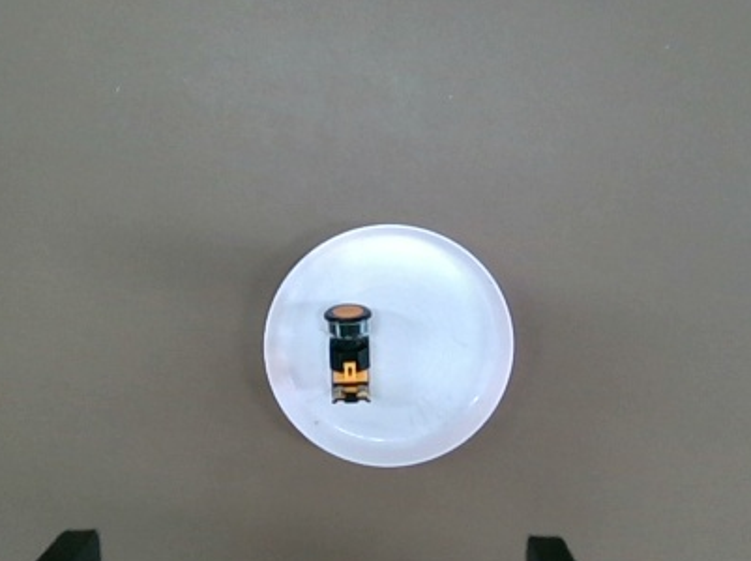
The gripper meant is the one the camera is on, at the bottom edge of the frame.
Relative to the gripper, how far over to the left or right is the plate seen at x=441, y=339 in cm? -> Right 7.0 cm
With 20 cm more along my pointing direction, would I still be short of the plate seen at x=441, y=339? -> Yes
